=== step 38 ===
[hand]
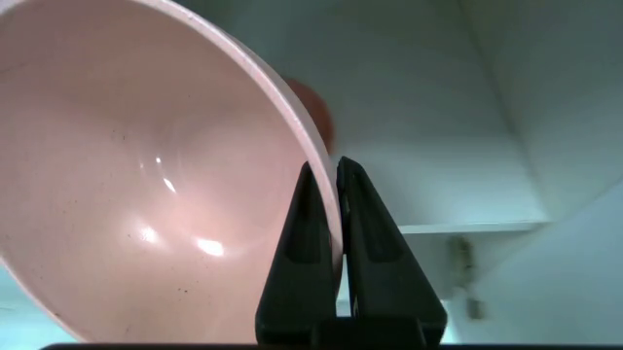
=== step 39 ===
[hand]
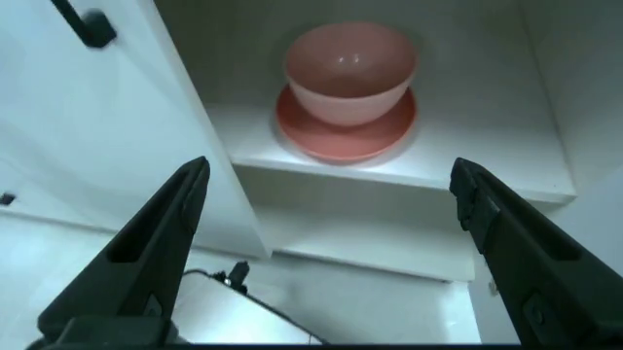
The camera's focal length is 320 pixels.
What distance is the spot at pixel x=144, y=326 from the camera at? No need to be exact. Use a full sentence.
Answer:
The depth at the spot at pixel x=144, y=326 is 6 cm.
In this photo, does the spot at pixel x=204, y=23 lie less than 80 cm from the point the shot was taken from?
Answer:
Yes.
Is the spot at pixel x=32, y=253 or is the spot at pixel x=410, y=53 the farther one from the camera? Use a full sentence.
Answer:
Of the spot at pixel x=32, y=253 and the spot at pixel x=410, y=53, the one farther from the camera is the spot at pixel x=32, y=253.
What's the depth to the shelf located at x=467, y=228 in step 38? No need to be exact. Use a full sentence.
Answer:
Seen from the camera, the shelf located at x=467, y=228 in step 38 lies at a depth of 24 cm.
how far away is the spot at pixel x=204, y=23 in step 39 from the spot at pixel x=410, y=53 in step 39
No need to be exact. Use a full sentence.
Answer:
Going straight from the spot at pixel x=410, y=53 in step 39 to the spot at pixel x=204, y=23 in step 39 covers 36 cm.
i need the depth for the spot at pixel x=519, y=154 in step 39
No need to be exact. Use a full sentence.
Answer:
The distance between the camera and the spot at pixel x=519, y=154 in step 39 comes out to 34 cm.
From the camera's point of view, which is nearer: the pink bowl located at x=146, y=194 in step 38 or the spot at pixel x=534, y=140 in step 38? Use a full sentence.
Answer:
The nearer to the camera, of the pink bowl located at x=146, y=194 in step 38 and the spot at pixel x=534, y=140 in step 38, is the pink bowl located at x=146, y=194 in step 38.
